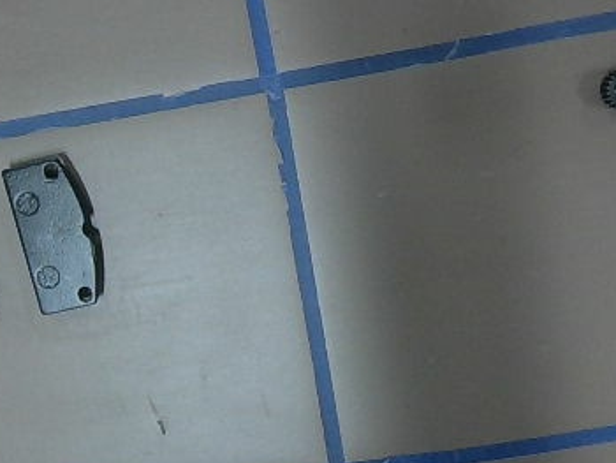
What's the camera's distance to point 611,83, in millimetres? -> About 447 millimetres from the camera.
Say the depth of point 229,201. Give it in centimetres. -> 47.3 centimetres.
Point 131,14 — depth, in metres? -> It's about 0.454 metres away.
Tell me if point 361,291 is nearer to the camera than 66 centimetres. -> Yes.
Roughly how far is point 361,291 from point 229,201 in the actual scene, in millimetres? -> They're about 94 millimetres apart.
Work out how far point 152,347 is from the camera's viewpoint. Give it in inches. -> Roughly 19.3 inches.
